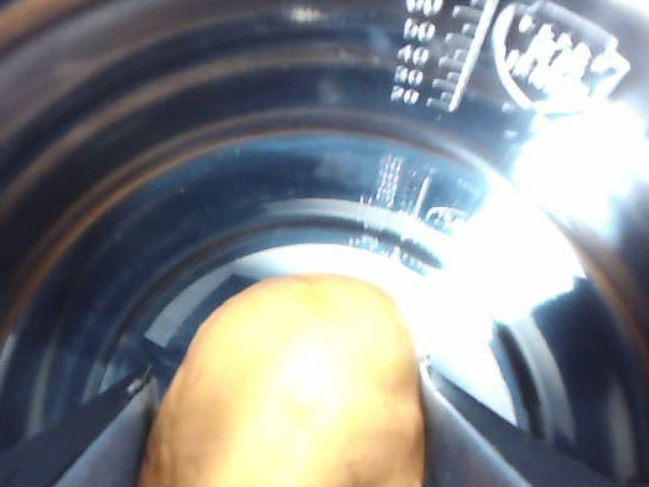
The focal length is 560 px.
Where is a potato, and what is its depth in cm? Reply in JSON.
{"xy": [287, 412], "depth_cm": 10.1}
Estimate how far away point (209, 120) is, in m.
0.149
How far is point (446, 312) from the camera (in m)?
0.179
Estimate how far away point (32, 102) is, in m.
0.123
